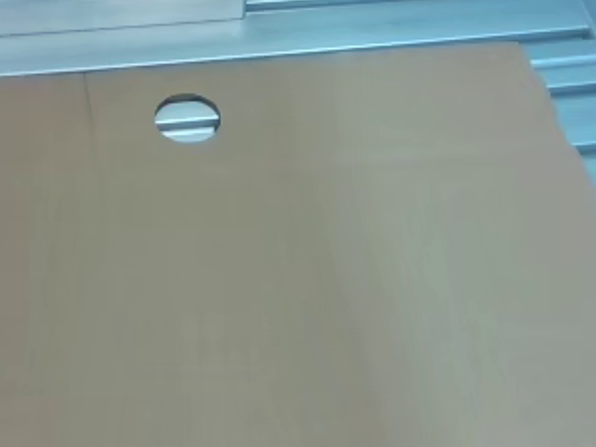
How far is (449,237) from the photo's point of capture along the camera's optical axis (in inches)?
21.63

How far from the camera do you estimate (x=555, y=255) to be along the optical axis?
548 millimetres

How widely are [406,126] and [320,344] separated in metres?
0.140

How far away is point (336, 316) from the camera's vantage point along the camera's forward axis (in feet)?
1.686

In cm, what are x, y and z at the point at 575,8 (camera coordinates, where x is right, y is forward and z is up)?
(14.8, 66.9, 11.5)

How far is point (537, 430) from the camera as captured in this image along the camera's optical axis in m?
0.486

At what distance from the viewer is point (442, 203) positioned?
563mm

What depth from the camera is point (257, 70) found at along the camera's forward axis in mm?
610

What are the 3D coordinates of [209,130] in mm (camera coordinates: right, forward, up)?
(-42, 580, 44)

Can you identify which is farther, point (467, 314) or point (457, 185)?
point (457, 185)

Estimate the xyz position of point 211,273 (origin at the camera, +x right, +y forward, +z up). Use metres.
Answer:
(-0.037, 0.522, -0.021)

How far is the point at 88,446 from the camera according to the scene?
18.16 inches

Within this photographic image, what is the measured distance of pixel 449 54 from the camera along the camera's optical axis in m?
0.632

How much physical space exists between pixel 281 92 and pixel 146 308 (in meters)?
0.148

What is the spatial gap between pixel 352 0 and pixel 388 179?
0.131 meters

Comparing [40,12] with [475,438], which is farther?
[40,12]

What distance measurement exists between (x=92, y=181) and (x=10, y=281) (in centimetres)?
6.6

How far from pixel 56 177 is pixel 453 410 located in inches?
8.07

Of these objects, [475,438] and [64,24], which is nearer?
[475,438]

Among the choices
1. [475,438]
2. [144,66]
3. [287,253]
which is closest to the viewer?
[475,438]

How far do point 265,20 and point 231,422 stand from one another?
245 millimetres

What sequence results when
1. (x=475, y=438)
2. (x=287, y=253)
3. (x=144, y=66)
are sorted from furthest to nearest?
(x=144, y=66) > (x=287, y=253) > (x=475, y=438)

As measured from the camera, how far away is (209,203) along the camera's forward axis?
21.61 inches
